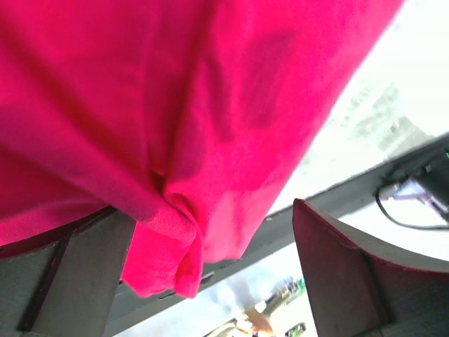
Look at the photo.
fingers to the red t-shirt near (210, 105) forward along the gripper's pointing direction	0.019 m
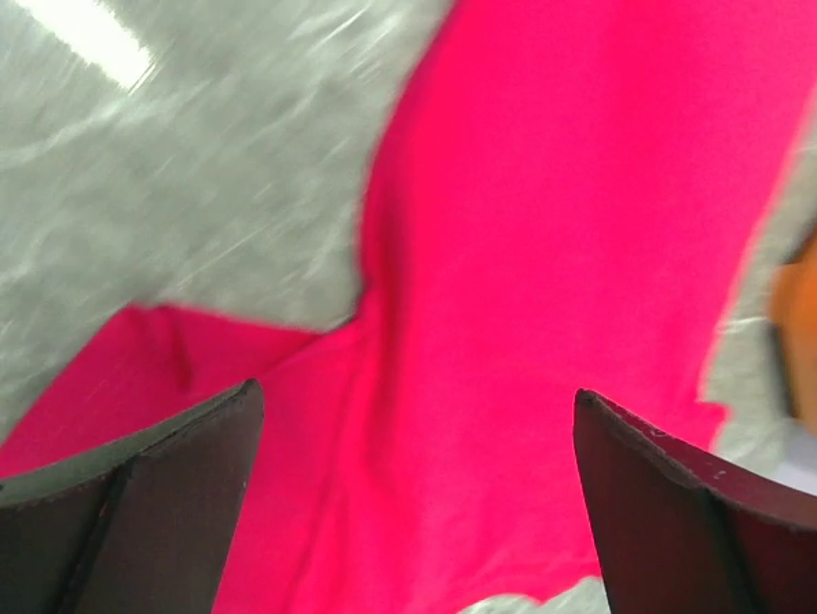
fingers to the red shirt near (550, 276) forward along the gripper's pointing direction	0.194 m
